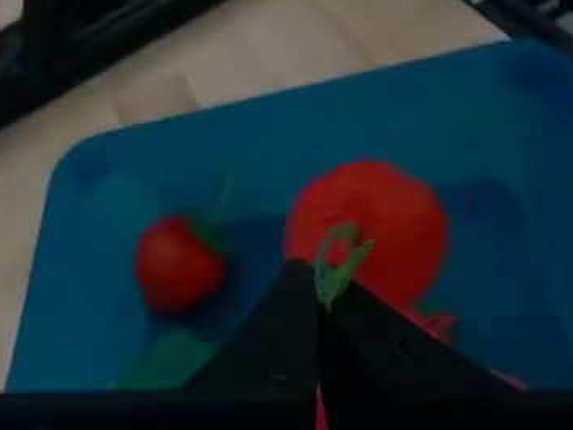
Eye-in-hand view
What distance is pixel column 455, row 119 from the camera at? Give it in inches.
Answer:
About 8.1 in.
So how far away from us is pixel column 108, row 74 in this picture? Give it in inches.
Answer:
That's 13.7 in.
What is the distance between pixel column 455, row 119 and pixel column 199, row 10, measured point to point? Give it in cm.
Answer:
approx 21.9 cm
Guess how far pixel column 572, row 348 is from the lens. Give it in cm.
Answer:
I'd say 19.1 cm.
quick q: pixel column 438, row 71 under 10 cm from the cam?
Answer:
No
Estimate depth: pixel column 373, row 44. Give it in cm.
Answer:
The camera is 30.0 cm from pixel column 373, row 44.
